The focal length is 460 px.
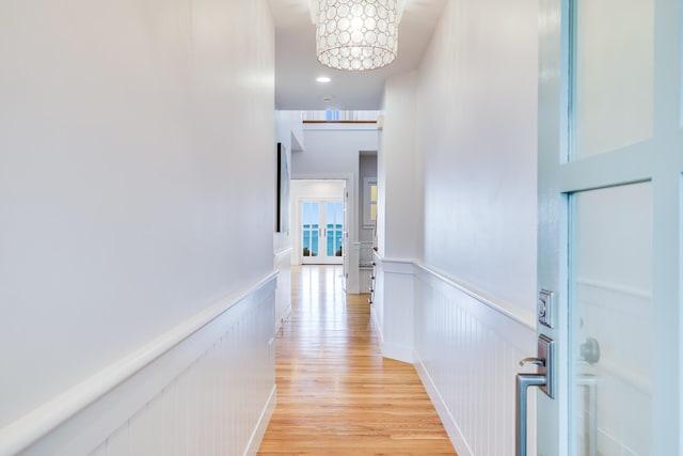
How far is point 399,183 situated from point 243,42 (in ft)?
7.28

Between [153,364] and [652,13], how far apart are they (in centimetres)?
111

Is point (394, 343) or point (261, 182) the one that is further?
point (394, 343)

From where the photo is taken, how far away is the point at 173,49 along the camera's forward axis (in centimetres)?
120

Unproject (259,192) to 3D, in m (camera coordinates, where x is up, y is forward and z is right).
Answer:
(0.19, 2.48, -0.44)

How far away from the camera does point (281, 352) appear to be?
4105mm

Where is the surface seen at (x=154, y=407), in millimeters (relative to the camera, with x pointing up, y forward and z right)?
(-418, 1062, -437)

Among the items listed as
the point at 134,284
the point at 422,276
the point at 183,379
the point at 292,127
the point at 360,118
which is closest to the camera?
the point at 134,284

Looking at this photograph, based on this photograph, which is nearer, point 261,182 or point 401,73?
point 261,182

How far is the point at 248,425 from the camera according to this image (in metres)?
2.12

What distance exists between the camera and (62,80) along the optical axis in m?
0.73

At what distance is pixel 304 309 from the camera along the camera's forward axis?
245 inches

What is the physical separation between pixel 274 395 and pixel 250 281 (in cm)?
106

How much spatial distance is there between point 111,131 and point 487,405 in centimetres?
168

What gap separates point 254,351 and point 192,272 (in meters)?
1.05

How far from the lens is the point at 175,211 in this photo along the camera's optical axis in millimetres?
1225

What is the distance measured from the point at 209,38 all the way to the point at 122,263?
3.02ft

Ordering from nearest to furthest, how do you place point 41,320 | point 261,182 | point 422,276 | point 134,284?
1. point 41,320
2. point 134,284
3. point 261,182
4. point 422,276

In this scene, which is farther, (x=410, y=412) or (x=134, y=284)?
(x=410, y=412)

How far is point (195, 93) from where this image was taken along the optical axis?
1384 millimetres

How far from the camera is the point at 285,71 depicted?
155 inches

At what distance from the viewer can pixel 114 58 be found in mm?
894

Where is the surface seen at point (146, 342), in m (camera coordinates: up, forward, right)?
(-0.26, 1.03, -0.44)
